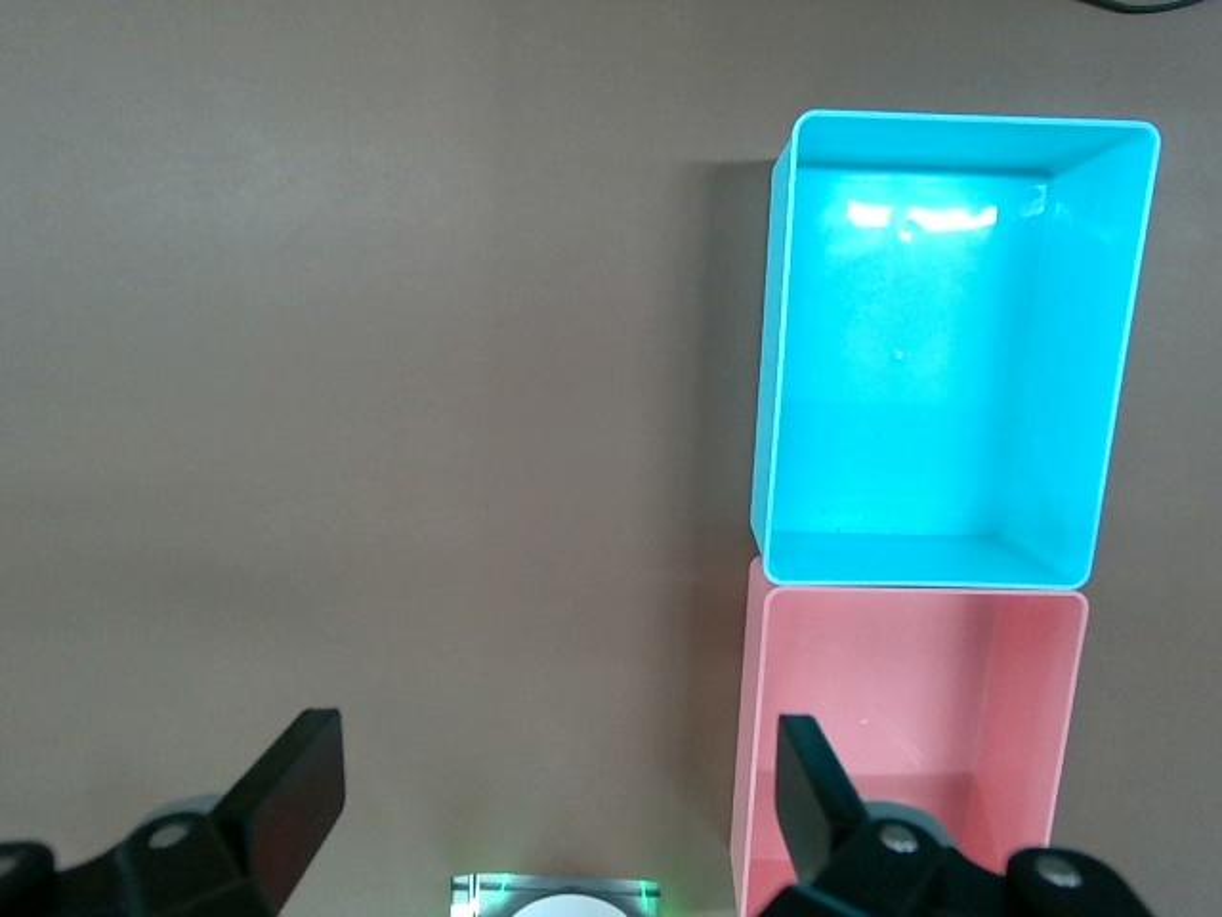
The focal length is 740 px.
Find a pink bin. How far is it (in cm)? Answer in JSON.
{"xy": [940, 688], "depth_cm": 65.3}
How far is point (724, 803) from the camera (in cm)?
67.3
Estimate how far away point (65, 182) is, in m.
0.563
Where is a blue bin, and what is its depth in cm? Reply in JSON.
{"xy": [957, 256], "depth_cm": 58.2}
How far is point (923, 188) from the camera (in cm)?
57.1
